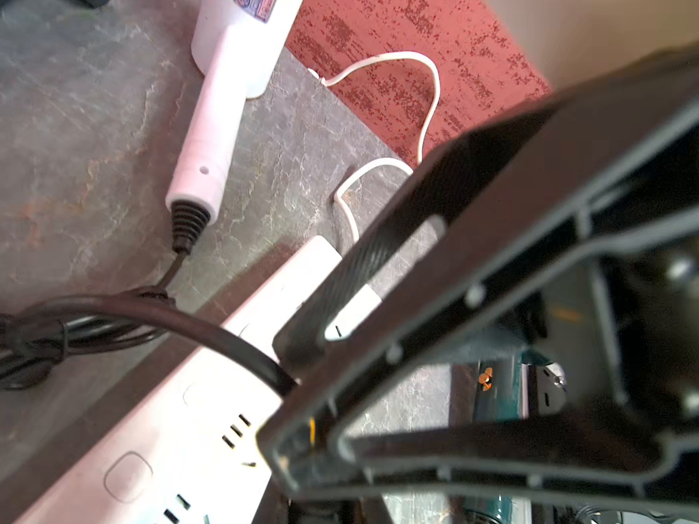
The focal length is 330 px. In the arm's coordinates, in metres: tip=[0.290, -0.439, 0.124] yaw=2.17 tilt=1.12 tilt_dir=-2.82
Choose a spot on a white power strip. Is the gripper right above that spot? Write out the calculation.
White power strip: at (142, 522)
Going straight down, the gripper lands at: (232, 497)
Gap right in the picture ≈ -0.036 m
Gap up in the picture ≈ -0.009 m
Picture right, in the arm's axes = (cos(yaw), sin(yaw)) = (cos(2.17), sin(2.17)) = (-0.564, 0.826)
Picture up, in the arm's axes = (-sin(yaw), cos(yaw)) = (-0.826, -0.564)
Move = gap right * picture right + gap up * picture up = -0.036 * (-0.564, 0.826) + (-0.009) * (-0.826, -0.564) = (0.028, -0.025) m
Goal = tip + move = (0.290, -0.439) + (0.028, -0.025) = (0.318, -0.464) m
Distance to move = sqrt(0.028^2 + (-0.025)^2) = 0.038 m
Lined up (within 0.02 m)? 0.038 >= 0.02, so no
